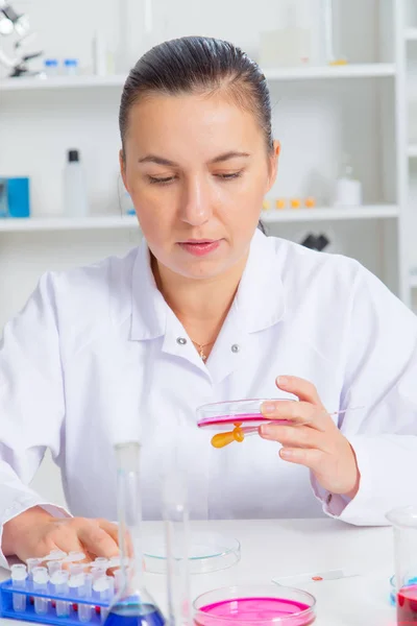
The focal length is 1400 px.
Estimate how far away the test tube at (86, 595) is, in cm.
118.6
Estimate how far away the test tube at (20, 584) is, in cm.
122.2
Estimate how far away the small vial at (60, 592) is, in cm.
119.8
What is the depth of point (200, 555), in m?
1.350
